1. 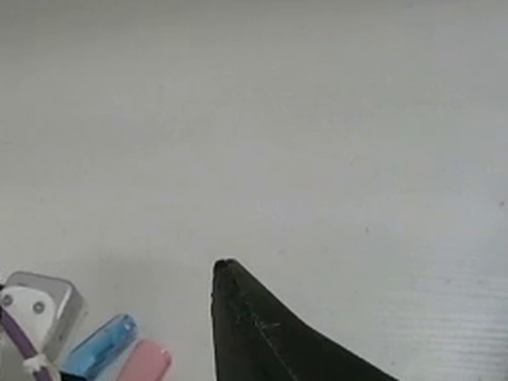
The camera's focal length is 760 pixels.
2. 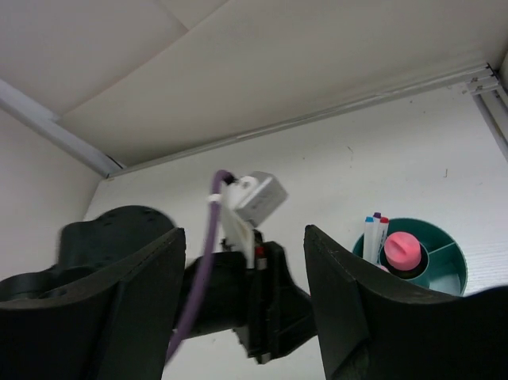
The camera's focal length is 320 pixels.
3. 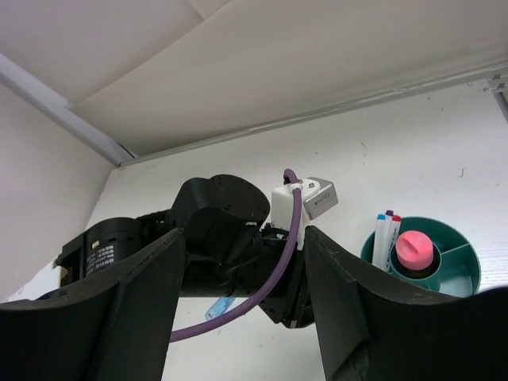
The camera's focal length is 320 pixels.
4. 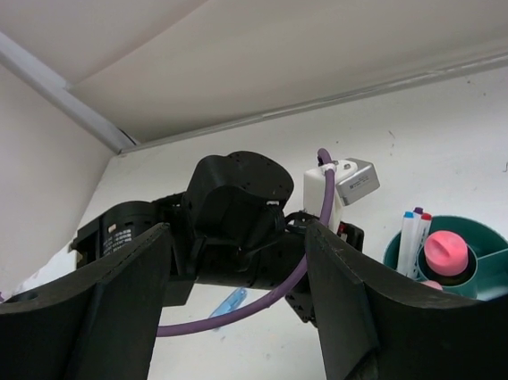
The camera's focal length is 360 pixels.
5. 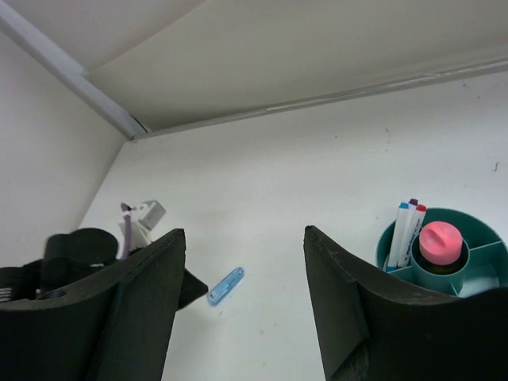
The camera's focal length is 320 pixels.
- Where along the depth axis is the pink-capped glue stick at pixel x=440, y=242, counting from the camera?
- From the viewpoint of this photo, the pink-capped glue stick at pixel x=440, y=242 is 339mm away.
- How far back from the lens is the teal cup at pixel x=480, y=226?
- The range from the camera to the teal cup at pixel x=480, y=226 is 391mm.
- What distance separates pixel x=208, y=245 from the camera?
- The camera depth at pixel x=208, y=245 is 668mm.
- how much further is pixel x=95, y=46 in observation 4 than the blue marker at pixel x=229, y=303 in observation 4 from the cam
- The additional distance from the camera to pixel x=95, y=46 in observation 4, beyond the blue marker at pixel x=229, y=303 in observation 4, is 221mm.
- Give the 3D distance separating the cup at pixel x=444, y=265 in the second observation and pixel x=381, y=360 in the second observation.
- The 3D distance between the cup at pixel x=444, y=265 in the second observation and pixel x=381, y=360 in the second observation comes to 485mm.
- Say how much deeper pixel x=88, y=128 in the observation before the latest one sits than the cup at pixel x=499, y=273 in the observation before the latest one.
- Measured from the camera, pixel x=88, y=128 in the observation before the latest one sits behind the cup at pixel x=499, y=273 in the observation before the latest one by 627mm.
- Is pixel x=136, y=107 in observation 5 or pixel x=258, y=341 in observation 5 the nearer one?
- For pixel x=136, y=107 in observation 5 versus pixel x=258, y=341 in observation 5, closer to the camera is pixel x=258, y=341 in observation 5.
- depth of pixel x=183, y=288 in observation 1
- The range from the camera to pixel x=183, y=288 in observation 1 is 554mm.
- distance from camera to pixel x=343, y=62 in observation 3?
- Relative to the camera, pixel x=343, y=62 in observation 3 sits at a depth of 703mm.
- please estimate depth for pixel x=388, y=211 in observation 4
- The picture puts pixel x=388, y=211 in observation 4 at a depth of 597mm.
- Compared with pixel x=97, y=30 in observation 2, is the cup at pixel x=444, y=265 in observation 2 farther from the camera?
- no
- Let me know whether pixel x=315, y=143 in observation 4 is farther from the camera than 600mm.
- yes
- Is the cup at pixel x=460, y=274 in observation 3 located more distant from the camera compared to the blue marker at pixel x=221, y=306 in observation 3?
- no
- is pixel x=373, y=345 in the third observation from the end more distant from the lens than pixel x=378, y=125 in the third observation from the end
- no
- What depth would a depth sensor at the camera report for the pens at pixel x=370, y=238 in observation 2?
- The camera is separated from the pens at pixel x=370, y=238 in observation 2 by 466mm.
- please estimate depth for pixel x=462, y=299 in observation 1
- Pixel x=462, y=299 in observation 1 has a depth from the camera of 500mm.
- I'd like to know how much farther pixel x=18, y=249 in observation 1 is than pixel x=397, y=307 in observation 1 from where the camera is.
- Pixel x=18, y=249 in observation 1 is farther from the camera than pixel x=397, y=307 in observation 1 by 101mm.
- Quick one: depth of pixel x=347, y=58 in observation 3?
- The camera depth at pixel x=347, y=58 in observation 3 is 694mm.
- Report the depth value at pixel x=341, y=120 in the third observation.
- Looking through the camera, pixel x=341, y=120 in the third observation is about 759mm away.
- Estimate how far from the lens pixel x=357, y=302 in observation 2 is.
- The camera is separated from pixel x=357, y=302 in observation 2 by 71mm.
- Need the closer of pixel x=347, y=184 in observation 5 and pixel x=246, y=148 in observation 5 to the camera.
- Pixel x=347, y=184 in observation 5 and pixel x=246, y=148 in observation 5 differ in depth, and the closer of them is pixel x=347, y=184 in observation 5.
